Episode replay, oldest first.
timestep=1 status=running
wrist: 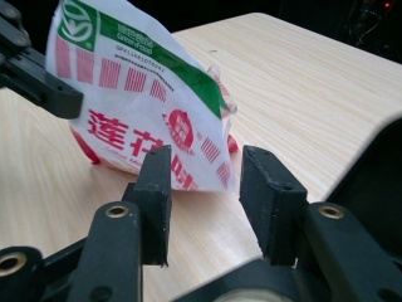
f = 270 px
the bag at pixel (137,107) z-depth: 15.4 cm
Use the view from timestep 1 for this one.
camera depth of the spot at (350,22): 154.2 cm
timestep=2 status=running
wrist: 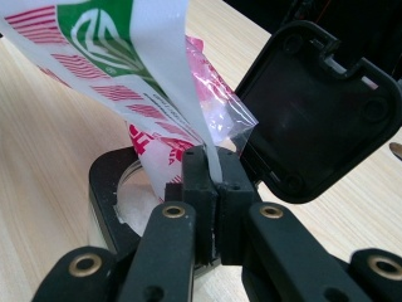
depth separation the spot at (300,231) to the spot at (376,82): 4.8 cm
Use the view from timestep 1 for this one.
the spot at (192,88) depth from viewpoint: 14.8 cm
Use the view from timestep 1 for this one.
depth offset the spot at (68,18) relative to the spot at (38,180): -13.2 cm
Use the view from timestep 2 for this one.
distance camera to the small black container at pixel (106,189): 12.9 cm
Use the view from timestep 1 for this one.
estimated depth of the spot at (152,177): 7.8 cm
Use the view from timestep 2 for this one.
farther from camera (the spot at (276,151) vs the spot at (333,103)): the spot at (276,151)
